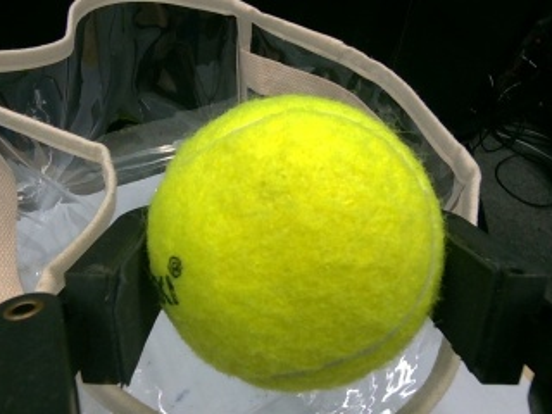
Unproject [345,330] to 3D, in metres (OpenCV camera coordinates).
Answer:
(0.012, 0.022, 0.068)

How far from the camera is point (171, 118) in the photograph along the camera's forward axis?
330mm

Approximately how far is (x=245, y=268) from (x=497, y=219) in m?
1.486

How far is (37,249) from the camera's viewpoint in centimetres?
33.0

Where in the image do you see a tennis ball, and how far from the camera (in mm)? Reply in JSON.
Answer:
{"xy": [295, 240], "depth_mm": 64}

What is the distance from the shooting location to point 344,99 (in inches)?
10.20

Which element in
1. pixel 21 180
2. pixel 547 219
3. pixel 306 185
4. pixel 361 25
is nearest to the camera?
pixel 306 185

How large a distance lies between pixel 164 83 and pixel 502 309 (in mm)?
294

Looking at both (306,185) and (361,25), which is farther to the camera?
(361,25)

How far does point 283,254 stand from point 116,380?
40mm

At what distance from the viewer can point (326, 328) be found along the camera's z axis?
68mm

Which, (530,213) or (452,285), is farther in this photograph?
(530,213)

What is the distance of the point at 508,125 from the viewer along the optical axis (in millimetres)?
1691

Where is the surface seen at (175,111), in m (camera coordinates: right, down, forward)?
(-0.089, -0.085, 0.326)

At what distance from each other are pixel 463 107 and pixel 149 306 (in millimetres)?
1684

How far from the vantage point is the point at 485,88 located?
4.894 ft

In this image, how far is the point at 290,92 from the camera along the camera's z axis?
0.888 feet

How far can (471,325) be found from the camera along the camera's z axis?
0.253 ft
